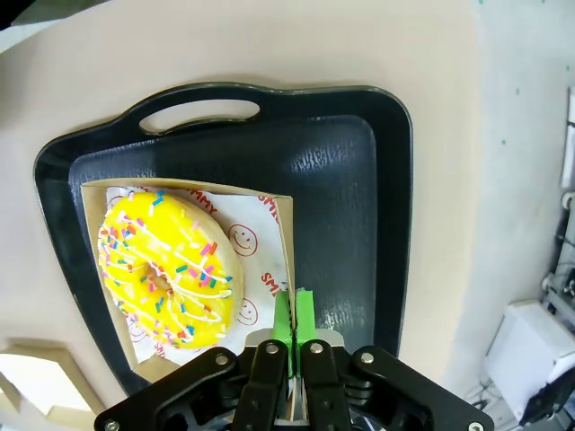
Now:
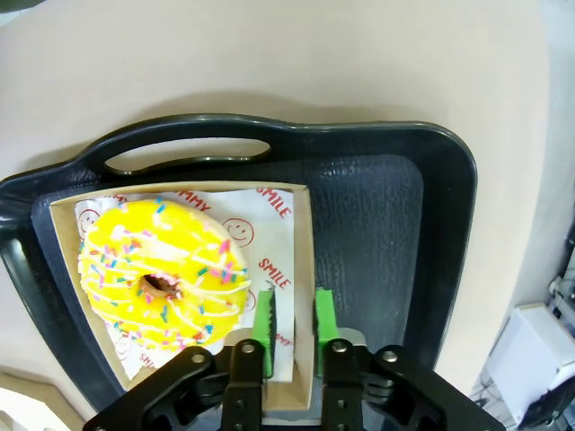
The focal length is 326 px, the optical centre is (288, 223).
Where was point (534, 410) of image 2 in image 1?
[534, 404]
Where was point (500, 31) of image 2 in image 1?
[433, 21]
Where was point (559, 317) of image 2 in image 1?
[554, 313]
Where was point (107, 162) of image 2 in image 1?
[140, 124]
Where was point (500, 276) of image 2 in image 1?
[459, 222]
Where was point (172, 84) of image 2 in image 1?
[189, 69]
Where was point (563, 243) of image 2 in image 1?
[553, 240]
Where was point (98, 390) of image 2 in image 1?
[110, 341]
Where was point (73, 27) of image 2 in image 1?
[113, 27]
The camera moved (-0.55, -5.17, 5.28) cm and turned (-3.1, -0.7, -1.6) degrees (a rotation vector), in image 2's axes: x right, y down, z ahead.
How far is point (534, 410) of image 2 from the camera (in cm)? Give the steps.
Match in image 1: (534, 404)
Lens distortion: too large to triangulate
Depth ≈ 110.3 cm
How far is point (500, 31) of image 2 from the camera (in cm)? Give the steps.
Match in image 1: (433, 21)
Lens distortion: too large to triangulate
Depth ≈ 13.8 cm
